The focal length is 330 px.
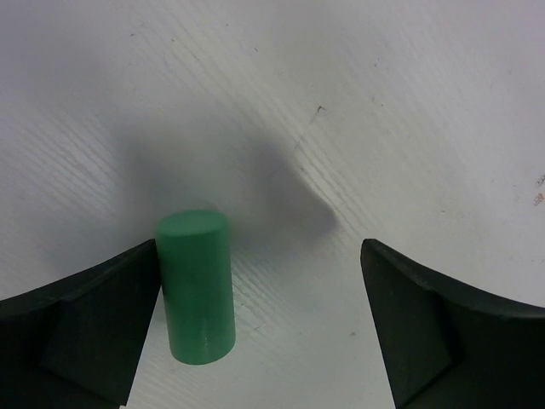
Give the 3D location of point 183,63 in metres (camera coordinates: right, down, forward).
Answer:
(-0.037, -0.056, 0.128)

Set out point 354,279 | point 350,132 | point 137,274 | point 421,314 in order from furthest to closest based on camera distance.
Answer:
point 354,279
point 350,132
point 137,274
point 421,314

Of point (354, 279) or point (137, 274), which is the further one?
point (354, 279)

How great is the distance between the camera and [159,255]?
134 millimetres

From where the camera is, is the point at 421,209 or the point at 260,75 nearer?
the point at 260,75

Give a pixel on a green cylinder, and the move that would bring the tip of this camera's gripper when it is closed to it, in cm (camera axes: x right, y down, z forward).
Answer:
(197, 285), offset (-2.3, 0.6, -1.9)

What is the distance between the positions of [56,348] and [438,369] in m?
0.092

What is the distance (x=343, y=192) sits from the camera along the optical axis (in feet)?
0.519

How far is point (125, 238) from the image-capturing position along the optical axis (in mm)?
142

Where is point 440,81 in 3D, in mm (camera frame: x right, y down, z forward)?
(76, -59, 154)

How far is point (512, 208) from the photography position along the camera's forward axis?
184mm

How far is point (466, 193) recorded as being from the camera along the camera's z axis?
174 mm

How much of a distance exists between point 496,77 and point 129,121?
17.0 cm

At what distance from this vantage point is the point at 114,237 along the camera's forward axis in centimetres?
14.0

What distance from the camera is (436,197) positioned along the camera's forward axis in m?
0.170

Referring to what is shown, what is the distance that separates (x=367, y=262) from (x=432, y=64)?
3.75 inches

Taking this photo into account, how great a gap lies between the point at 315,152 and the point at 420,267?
69 millimetres

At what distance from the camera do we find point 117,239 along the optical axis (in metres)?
0.141
